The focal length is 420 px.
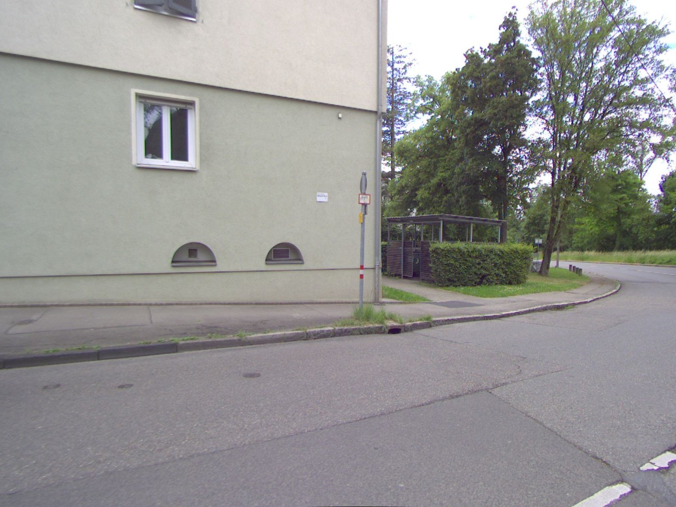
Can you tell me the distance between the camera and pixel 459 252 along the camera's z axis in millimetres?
16378

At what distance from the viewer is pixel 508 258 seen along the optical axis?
17.3 m

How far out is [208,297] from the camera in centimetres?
934

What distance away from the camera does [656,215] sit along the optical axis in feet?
172

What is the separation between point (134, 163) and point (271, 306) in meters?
3.94

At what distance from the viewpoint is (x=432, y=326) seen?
8.51 meters

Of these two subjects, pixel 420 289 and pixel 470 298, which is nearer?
pixel 470 298

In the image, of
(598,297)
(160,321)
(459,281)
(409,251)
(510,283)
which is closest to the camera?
(160,321)

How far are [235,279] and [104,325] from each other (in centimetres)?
317

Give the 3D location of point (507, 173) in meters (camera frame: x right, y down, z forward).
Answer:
(11.83, -5.35, 28.37)

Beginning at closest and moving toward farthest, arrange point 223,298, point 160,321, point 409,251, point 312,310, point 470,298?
1. point 160,321
2. point 312,310
3. point 223,298
4. point 470,298
5. point 409,251

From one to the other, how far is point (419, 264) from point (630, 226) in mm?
47471

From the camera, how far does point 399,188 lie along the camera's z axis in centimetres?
3443

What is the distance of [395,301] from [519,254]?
32.0 feet

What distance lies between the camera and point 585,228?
57518 millimetres

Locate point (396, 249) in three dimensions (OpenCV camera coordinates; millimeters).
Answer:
(2903, -170, 20360)

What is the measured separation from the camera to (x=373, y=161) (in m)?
10.7

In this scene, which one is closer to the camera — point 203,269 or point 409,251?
point 203,269

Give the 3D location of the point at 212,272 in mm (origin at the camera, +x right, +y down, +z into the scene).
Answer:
(-2789, 401, 9443)

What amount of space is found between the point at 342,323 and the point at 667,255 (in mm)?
44483

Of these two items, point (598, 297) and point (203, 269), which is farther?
point (598, 297)

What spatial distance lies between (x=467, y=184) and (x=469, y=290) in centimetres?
1359

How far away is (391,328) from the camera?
8.84 metres
